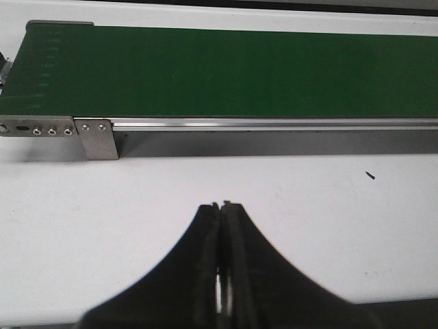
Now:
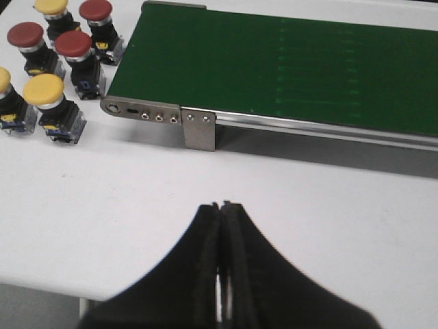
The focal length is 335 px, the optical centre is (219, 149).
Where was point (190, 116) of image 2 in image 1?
[85, 126]
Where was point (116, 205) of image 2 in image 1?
[17, 227]
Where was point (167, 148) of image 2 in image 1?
[68, 163]
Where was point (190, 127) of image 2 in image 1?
[88, 137]
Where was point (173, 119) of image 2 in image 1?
[67, 131]
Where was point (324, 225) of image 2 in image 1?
hidden
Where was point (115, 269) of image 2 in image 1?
[21, 291]
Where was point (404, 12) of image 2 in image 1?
[279, 20]
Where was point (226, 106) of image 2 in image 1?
[123, 113]
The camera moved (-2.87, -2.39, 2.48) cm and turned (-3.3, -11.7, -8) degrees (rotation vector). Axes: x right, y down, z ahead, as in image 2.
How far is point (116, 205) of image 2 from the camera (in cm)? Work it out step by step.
Match in image 1: (17, 227)
Lens distortion: small
Corrected for the turn = (17, 227) rotated by (3.3, 11.7, 8) degrees = (96, 179)
Disparity in y = 179 - 205 = -26 px
Pixels from centre = 179 - 149 = 30 px
Depth = (focal length * move down - pixels from centre * move ahead) / disparity = (335 * (-2.39) - 30 * 2.48) / (-26) = (-800.65 - 74.4) / (-26) = -875.05 / (-26) = 33.7 cm
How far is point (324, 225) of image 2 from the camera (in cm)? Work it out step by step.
Match in image 1: hidden, so can't triangulate
Depth by eye ≈ 33.3 cm
